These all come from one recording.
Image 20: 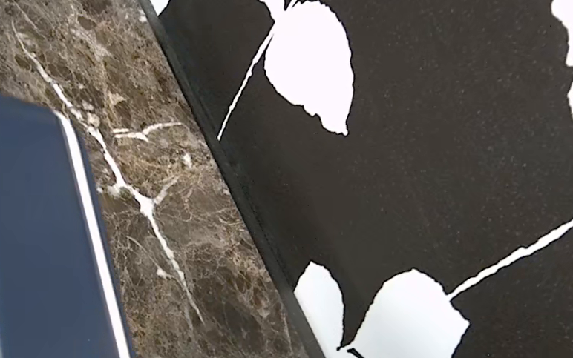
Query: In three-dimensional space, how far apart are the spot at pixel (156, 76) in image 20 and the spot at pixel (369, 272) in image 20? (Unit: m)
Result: Roughly 0.26 m in a straight line.
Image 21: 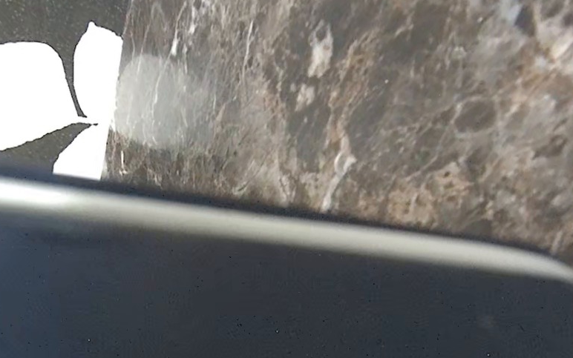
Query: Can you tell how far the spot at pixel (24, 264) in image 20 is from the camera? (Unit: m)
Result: 0.08 m from the camera.
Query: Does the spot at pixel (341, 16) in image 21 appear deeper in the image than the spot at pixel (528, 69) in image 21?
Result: yes
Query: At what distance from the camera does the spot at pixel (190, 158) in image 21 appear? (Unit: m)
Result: The depth is 0.27 m.
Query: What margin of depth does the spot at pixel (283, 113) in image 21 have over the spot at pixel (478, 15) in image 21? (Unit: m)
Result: I'd say 0.06 m.
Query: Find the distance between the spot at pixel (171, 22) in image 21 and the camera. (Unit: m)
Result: Estimated at 0.28 m.
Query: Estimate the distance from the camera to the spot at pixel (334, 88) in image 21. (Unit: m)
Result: It's 0.19 m away.
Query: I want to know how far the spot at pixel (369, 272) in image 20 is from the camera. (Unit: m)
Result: 0.37 m or so.
